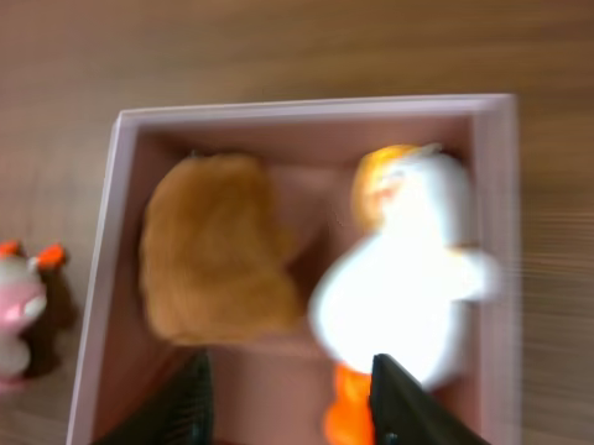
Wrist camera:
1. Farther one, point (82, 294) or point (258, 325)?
point (82, 294)
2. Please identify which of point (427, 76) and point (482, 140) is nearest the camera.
point (482, 140)
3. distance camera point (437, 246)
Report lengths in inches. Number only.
7.4
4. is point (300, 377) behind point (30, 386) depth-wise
no
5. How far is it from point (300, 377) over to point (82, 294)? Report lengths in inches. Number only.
7.2
